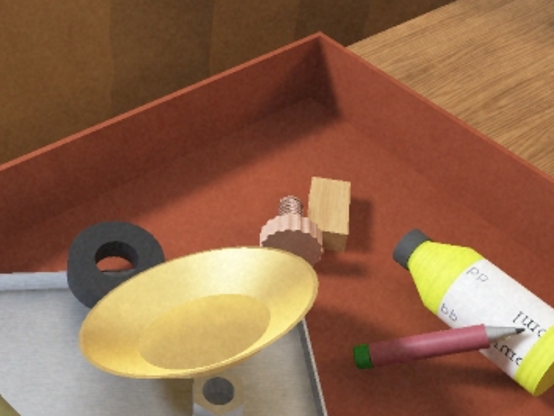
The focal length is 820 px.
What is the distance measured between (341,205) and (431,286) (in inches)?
4.32

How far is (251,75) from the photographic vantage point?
73.7cm

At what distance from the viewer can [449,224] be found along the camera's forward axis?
2.334 ft

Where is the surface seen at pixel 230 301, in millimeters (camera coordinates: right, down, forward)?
(-32, 62, 559)

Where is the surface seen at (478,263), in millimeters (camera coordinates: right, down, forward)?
(140, 38, 606)

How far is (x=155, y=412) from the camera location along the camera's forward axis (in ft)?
1.796

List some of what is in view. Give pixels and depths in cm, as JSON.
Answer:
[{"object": "block", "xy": [330, 211], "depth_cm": 67.7}, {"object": "plate", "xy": [197, 313], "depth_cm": 55.2}, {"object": "bolt", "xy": [293, 232], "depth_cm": 62.1}]

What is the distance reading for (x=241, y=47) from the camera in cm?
130.3

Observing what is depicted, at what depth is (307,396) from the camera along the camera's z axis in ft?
1.873

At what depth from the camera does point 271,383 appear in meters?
0.574

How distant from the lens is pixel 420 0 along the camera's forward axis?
1572mm

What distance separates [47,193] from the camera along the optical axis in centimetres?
64.4
